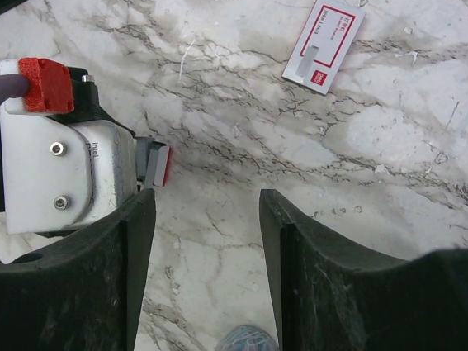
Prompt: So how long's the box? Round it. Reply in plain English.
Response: The actual length of the box is close to 7 cm.

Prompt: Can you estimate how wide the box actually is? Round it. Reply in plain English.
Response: The estimated width of the box is 4 cm.

